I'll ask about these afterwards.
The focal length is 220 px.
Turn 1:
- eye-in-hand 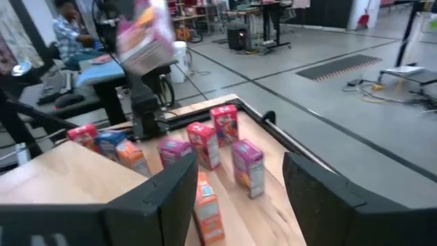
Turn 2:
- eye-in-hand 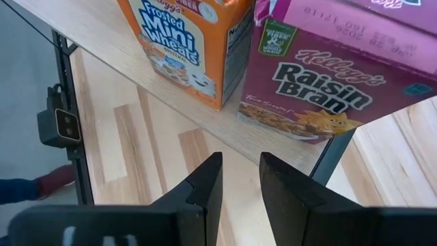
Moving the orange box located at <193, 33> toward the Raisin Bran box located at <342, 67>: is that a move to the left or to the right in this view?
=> right
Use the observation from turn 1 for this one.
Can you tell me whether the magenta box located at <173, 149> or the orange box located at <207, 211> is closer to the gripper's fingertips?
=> the orange box
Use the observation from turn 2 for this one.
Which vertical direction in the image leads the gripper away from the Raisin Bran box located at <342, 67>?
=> down
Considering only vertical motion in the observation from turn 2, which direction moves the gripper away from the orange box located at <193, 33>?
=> down
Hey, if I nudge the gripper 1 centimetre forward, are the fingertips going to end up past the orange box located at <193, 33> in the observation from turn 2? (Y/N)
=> N
